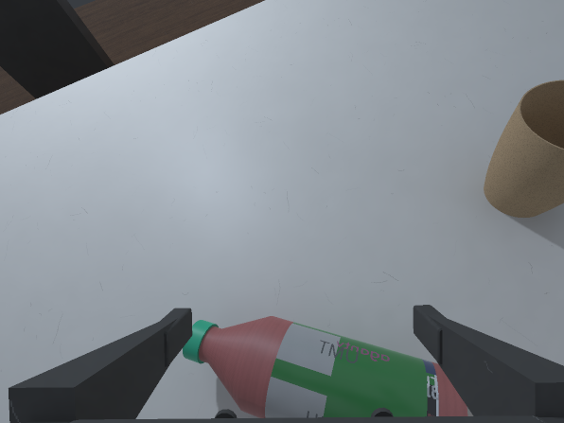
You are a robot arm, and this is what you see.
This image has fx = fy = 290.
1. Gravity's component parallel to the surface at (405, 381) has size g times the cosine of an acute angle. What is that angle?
Roughly 64 deg
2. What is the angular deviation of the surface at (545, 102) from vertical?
Roughly 2 deg
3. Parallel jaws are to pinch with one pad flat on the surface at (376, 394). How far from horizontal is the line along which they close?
Roughly 84 deg
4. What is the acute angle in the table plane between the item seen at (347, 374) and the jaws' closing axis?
Roughly 17 deg
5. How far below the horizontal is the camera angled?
Roughly 57 deg
